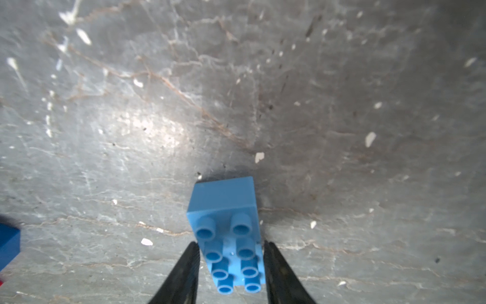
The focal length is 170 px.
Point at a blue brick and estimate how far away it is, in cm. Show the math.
Location: (221, 209)
Edges: (198, 241), (260, 233)
Span in pixels = √((260 - 198)² + (241 - 233)²) = 63 px
Real span ≈ 3.0 cm
Depth = focal length · real span / span in pixels = 170 · 3.0 / 63 = 8.1 cm
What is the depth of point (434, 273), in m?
0.135
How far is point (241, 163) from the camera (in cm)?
8.6
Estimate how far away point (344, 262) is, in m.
0.129
